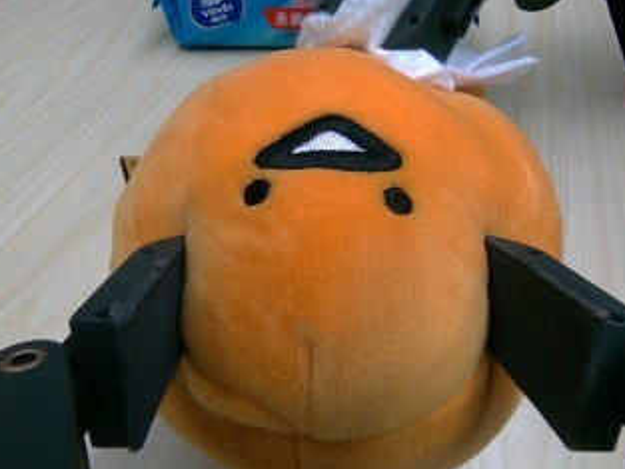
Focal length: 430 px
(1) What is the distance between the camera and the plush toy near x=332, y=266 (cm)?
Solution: Roughly 7.2 centimetres from the viewpoint.
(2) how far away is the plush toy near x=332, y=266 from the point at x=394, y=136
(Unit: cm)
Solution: It's about 3.0 centimetres.
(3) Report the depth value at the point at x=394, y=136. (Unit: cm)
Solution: The depth is 8.5 centimetres.
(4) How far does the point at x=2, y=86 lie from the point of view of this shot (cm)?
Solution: It's roughly 26.8 centimetres from the lens.
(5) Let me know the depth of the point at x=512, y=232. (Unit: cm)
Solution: Approximately 9.3 centimetres.
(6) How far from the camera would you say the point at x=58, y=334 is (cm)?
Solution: It's about 16.1 centimetres away.
